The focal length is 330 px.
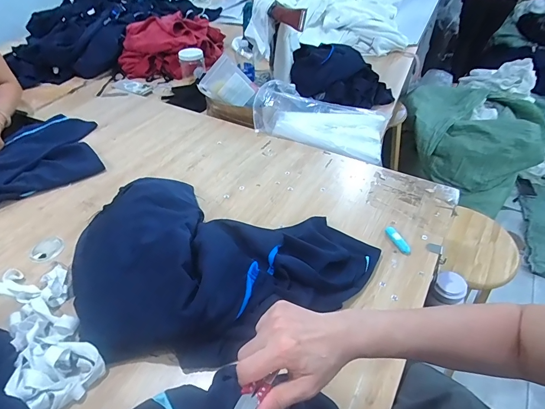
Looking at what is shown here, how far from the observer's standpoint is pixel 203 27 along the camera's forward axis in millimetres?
1443

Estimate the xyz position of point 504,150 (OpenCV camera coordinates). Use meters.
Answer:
(0.962, -0.221, 1.386)

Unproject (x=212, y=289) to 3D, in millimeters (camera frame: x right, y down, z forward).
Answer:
(-96, 135, 534)

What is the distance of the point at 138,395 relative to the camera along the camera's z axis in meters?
0.489

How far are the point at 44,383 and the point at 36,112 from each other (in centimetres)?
105.1

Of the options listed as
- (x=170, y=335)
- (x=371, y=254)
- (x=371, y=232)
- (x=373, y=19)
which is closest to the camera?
(x=170, y=335)

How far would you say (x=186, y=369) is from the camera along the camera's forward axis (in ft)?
1.679

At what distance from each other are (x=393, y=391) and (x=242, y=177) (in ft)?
1.797

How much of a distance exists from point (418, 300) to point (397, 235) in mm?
132

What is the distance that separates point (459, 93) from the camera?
1.700 metres

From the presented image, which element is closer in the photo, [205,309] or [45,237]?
[205,309]

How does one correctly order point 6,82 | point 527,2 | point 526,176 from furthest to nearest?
point 527,2
point 526,176
point 6,82

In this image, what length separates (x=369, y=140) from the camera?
0.949 metres

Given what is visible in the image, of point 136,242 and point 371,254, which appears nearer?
point 136,242

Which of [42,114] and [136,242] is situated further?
[42,114]

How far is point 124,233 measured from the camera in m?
0.543

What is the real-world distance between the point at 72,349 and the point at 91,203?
37.4 cm

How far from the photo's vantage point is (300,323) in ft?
1.062

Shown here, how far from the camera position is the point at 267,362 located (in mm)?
292

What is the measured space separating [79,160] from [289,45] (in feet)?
2.334

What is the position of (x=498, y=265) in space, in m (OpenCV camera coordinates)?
(0.565, 0.152, 0.837)

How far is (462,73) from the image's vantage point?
2.317 m

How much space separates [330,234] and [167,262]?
31.8 cm
